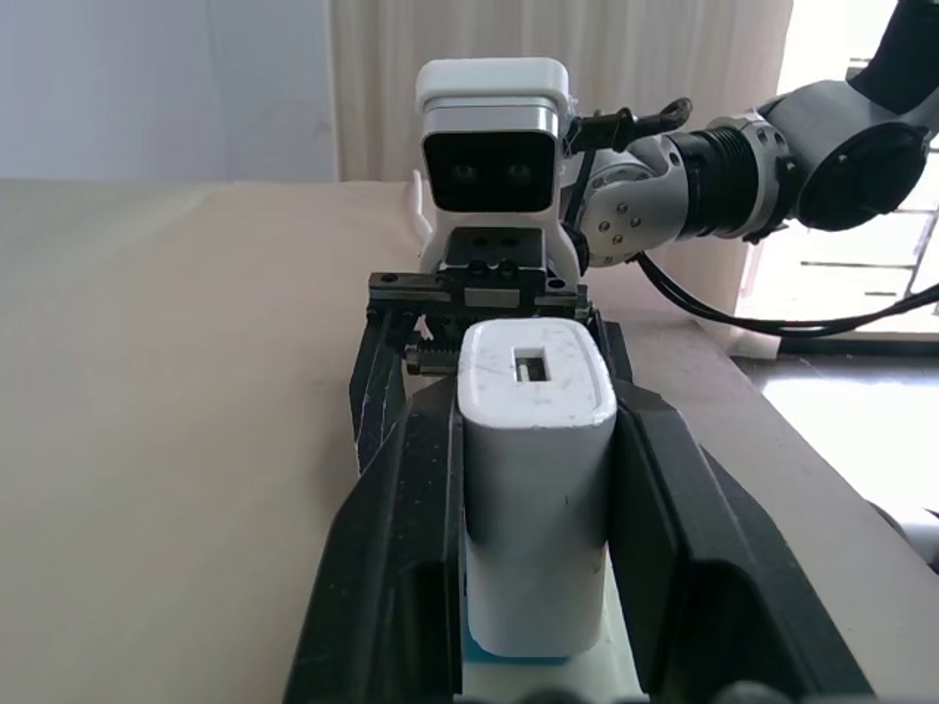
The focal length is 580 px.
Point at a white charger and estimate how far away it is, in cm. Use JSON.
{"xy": [536, 399], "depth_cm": 8.2}
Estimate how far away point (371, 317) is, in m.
0.196
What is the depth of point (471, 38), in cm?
119.4
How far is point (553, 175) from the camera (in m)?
0.181
